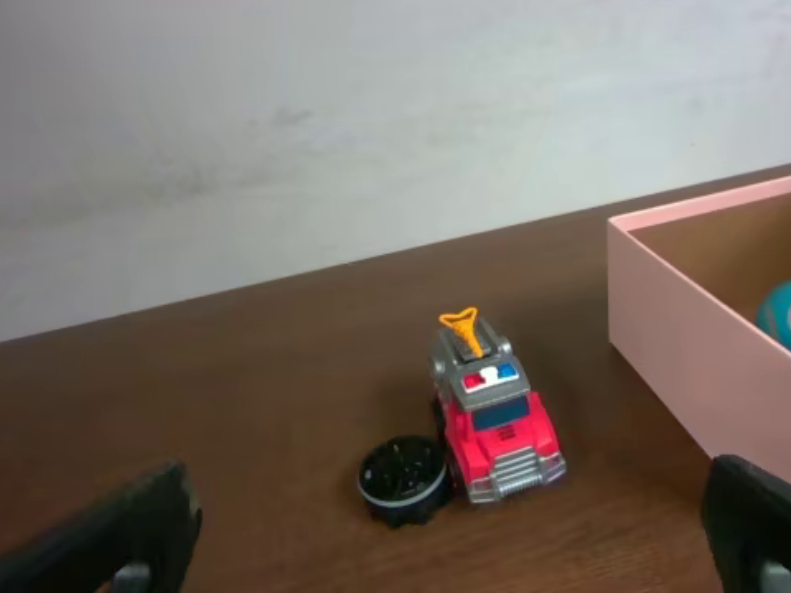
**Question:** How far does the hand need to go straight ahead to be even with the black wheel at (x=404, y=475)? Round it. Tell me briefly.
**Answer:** 16 cm ahead.

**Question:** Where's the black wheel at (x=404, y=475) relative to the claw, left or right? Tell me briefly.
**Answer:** Left, that's it.

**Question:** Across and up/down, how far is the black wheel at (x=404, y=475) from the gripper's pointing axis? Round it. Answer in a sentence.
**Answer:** It's 3 cm to the left and 15 cm down.

